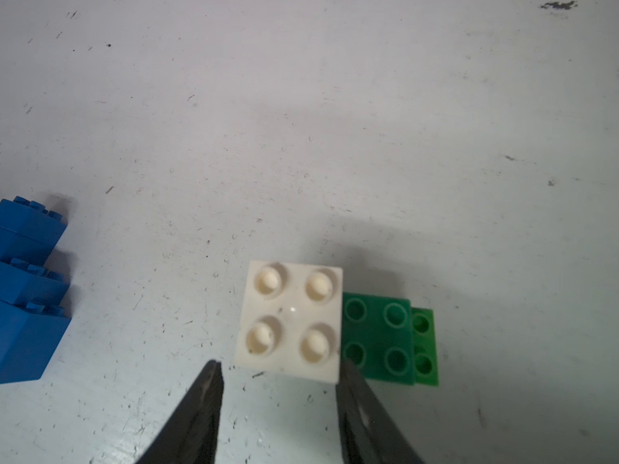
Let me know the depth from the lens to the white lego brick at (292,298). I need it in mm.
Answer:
87
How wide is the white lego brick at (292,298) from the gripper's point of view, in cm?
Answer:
3.1
